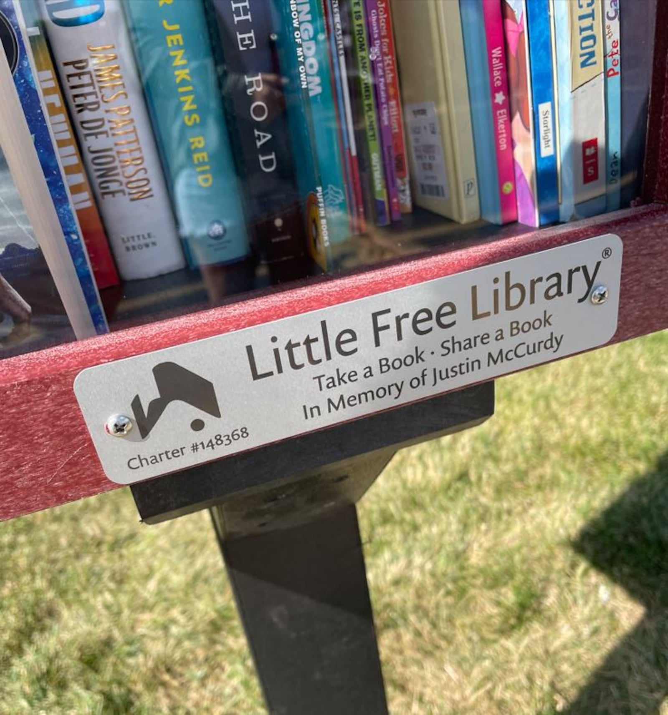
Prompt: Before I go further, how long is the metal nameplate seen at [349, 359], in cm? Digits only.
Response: 23

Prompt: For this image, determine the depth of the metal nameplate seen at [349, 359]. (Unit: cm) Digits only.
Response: 47

